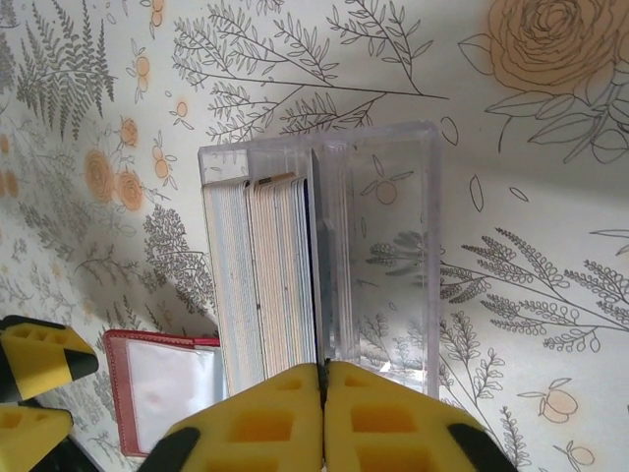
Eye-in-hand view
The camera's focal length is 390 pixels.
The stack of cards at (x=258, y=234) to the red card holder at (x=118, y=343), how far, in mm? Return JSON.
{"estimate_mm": 182}
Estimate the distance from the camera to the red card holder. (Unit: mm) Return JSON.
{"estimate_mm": 238}
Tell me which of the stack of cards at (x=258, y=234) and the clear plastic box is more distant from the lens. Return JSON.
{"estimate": "clear plastic box"}
